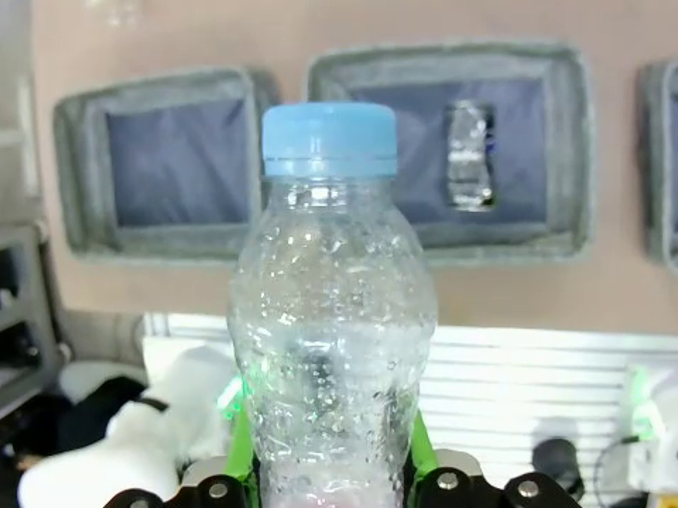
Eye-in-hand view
Input: Let me check the distance from the point at (132, 343) to the point at (550, 466).
Options: 101.4 cm | 154.2 cm
Output: 154.2 cm
Input: The point at (132, 343): how much farther than the point at (610, 239)?
Options: 76.6 cm | 125.4 cm
Output: 125.4 cm
Input: farther from camera: the point at (202, 88) or the point at (550, 466)?
Options: the point at (202, 88) | the point at (550, 466)
Output: the point at (550, 466)
Input: How far away from the viewer does the point at (10, 253) sit?
Options: 283.3 cm | 162.8 cm | 93.5 cm | 53.7 cm
Output: 162.8 cm
Input: From where this photo was taken, how far away is the point at (571, 122)?
Options: 81.7 cm | 130.2 cm | 51.2 cm | 32.1 cm
Output: 51.2 cm
Input: I'm checking: the point at (44, 30) further than 40 cm from the camera?
Options: Yes | No
Output: Yes
Input: Please estimate how far the point at (44, 30) lies from the point at (571, 122).
Options: 119.1 cm | 73.1 cm
Output: 73.1 cm
Input: How long would a straight line from the point at (610, 239) to the point at (202, 88) be?
Options: 51.6 cm | 259.3 cm | 151.4 cm | 88.4 cm
Output: 51.6 cm
